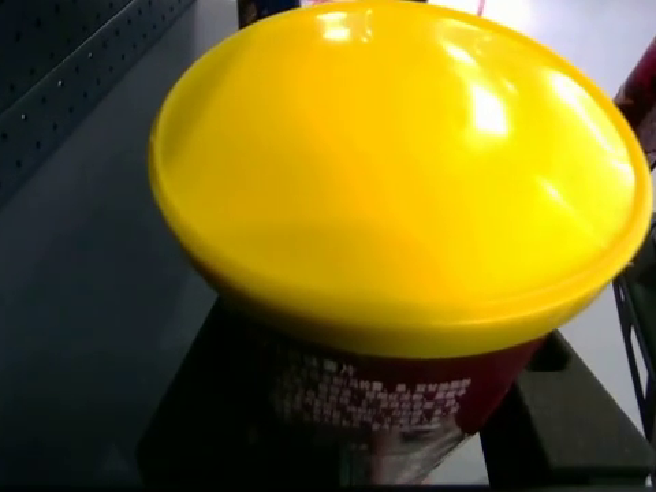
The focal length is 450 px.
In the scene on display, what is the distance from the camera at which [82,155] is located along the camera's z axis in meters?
0.371

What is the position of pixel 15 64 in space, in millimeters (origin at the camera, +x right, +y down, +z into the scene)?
(-230, -134, 334)

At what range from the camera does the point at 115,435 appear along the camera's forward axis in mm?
227

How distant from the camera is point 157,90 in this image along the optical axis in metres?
0.443

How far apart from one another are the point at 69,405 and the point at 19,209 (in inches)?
6.59

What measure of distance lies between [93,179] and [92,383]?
0.174m

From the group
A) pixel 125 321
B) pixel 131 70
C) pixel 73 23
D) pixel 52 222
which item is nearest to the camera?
pixel 125 321

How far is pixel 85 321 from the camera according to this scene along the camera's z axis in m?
0.269

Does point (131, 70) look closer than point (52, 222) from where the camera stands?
No

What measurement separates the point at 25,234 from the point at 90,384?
0.440 ft

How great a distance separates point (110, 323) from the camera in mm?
269

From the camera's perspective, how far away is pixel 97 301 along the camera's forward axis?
0.279 meters

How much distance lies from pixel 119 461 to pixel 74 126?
0.995 ft

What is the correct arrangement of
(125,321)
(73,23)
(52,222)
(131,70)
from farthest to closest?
(131,70) > (73,23) > (52,222) > (125,321)

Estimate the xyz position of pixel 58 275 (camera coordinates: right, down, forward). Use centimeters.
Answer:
(-17.4, 1.9, 29.0)

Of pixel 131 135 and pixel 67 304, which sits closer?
pixel 67 304

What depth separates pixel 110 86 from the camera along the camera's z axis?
443 mm

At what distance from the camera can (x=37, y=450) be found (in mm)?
222

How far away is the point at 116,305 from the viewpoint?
0.909 ft

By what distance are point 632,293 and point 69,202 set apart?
517 mm

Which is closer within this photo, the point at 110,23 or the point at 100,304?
the point at 100,304

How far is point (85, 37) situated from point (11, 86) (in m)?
0.101

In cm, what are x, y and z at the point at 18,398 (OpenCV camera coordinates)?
(-16.4, 8.1, 23.8)
